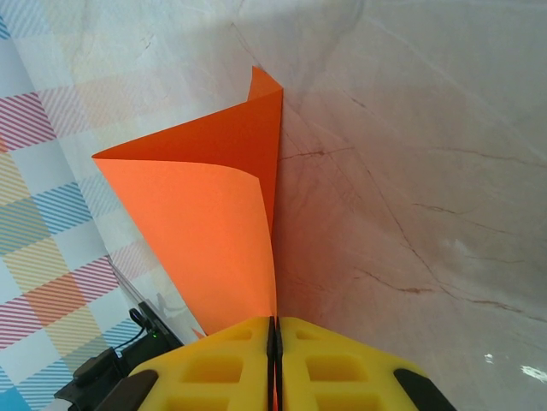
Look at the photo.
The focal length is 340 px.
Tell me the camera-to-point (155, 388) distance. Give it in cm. 5.8 centimeters
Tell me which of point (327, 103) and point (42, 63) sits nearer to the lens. point (327, 103)
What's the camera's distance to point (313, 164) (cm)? 12.0 centimeters
